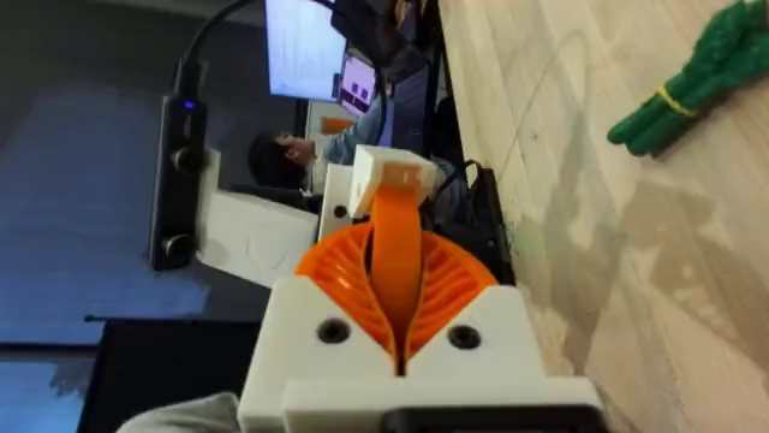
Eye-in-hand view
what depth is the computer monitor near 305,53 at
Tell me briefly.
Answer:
Roughly 174.5 cm.
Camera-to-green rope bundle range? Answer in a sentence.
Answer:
The green rope bundle sits about 20.7 cm away.
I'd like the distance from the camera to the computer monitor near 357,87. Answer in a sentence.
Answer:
The camera is 169.5 cm from the computer monitor near 357,87.
